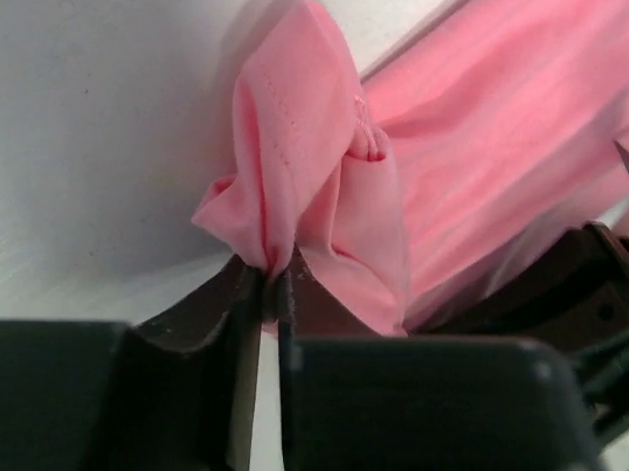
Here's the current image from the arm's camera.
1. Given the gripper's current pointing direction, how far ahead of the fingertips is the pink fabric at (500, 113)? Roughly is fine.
2 inches
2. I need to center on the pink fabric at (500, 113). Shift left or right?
right
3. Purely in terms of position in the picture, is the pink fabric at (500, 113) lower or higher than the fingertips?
higher
